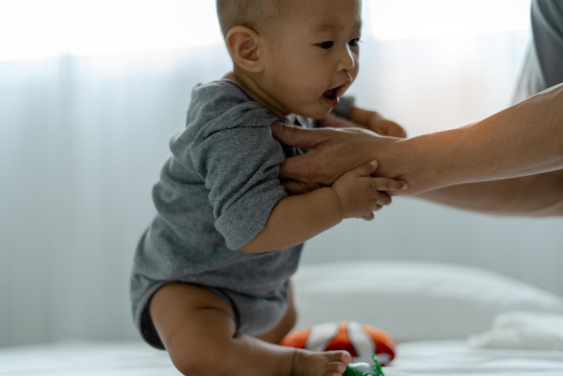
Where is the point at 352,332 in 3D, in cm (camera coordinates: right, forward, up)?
(13, 100, -27)

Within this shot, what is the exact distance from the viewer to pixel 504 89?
6.03 feet

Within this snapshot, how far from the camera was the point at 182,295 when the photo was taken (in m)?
0.85

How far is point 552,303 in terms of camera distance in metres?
1.31

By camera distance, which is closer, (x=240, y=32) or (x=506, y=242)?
(x=240, y=32)

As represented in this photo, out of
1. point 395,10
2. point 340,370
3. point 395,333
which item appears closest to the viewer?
point 340,370

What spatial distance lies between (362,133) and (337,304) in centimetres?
66

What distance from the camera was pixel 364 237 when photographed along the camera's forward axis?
1918 mm

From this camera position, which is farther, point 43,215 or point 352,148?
point 43,215

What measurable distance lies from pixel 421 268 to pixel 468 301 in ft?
0.62

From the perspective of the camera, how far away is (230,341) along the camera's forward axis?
0.79m

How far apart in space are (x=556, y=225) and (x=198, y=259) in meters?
1.50

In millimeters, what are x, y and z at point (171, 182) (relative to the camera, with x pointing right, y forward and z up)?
(-179, 867, 10)

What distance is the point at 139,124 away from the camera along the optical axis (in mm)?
1877

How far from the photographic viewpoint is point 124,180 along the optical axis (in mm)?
1874

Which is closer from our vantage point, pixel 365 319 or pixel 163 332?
pixel 163 332

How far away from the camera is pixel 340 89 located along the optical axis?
0.81 m

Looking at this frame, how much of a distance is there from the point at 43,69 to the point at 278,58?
1.37 meters

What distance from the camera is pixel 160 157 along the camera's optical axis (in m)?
1.89

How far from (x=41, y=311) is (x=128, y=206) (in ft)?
1.54

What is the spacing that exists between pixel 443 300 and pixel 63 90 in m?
1.42

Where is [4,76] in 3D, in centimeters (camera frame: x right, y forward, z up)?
(-95, 183, 38)

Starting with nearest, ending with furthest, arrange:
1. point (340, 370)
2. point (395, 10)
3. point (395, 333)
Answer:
point (340, 370), point (395, 333), point (395, 10)
